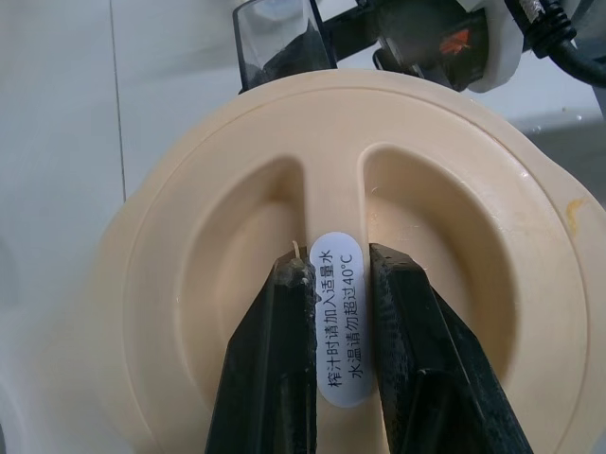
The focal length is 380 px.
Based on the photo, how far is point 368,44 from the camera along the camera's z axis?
17.7 cm

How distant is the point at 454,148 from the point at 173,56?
29.7cm

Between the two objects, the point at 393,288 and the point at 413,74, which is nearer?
the point at 393,288

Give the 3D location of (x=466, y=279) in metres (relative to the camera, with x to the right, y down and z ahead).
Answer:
(0.047, 0.015, 0.106)

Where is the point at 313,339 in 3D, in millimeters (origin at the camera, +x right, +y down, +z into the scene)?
(2, 20, 66)

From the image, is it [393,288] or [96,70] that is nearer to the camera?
[393,288]

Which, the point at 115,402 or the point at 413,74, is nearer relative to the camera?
the point at 115,402

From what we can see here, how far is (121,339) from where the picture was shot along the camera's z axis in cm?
9.5

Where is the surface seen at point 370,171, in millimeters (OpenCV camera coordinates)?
(19, -16, 106)

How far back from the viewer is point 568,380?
87 mm

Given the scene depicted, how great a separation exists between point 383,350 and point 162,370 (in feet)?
0.182

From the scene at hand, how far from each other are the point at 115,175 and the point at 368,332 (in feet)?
0.941

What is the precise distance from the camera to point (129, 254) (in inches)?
3.92

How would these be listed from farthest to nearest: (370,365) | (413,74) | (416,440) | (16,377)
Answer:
1. (16,377)
2. (413,74)
3. (370,365)
4. (416,440)

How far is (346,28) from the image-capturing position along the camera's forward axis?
170 millimetres

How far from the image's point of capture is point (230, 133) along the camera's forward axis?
10.6 centimetres

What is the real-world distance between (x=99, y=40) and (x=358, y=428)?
1.266 ft

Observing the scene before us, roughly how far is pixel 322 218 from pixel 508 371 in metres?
0.058

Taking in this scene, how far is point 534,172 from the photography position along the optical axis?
0.099 m

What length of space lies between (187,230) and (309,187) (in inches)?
1.35

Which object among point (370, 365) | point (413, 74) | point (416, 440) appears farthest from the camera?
point (413, 74)

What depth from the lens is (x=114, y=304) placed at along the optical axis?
0.318 feet

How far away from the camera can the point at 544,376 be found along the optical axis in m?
0.087
